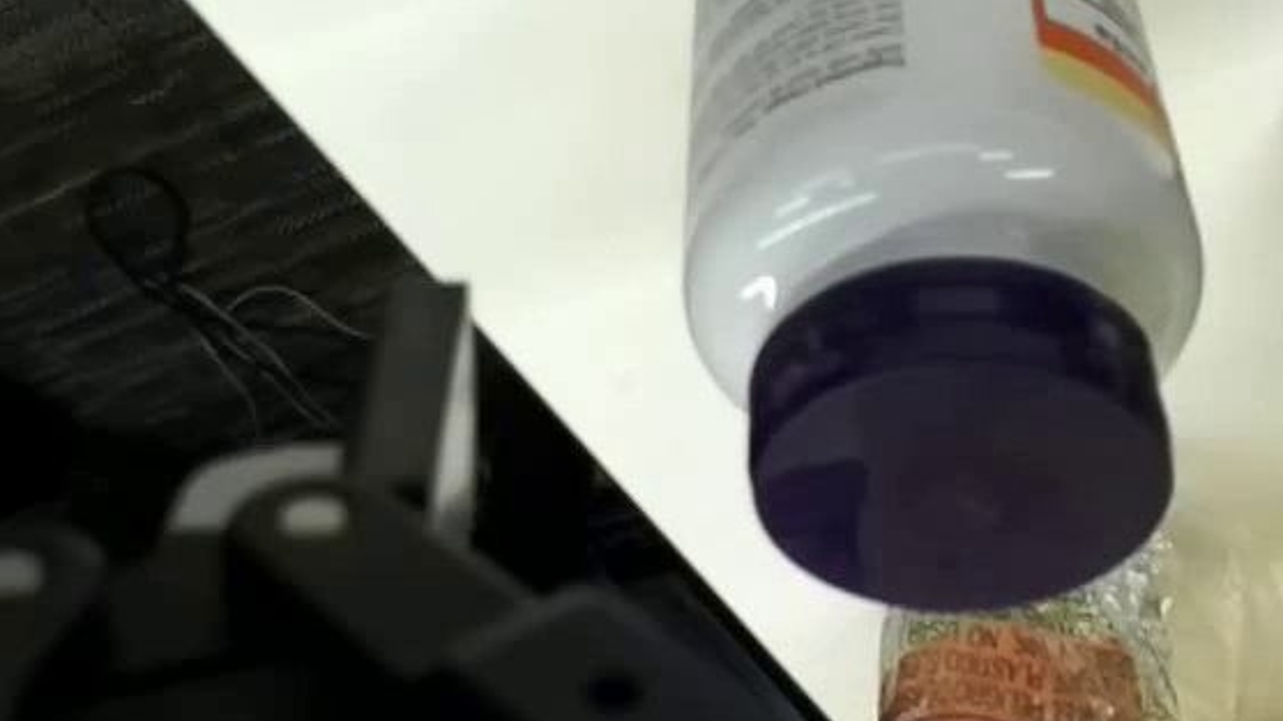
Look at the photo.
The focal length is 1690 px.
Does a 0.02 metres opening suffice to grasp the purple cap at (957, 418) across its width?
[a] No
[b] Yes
[a] No
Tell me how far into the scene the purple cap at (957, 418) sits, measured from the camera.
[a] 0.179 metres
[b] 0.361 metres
[a] 0.179 metres
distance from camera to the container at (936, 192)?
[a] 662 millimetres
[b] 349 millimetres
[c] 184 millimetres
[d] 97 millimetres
[c] 184 millimetres
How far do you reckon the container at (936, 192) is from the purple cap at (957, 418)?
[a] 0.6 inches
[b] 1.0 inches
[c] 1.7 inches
[b] 1.0 inches
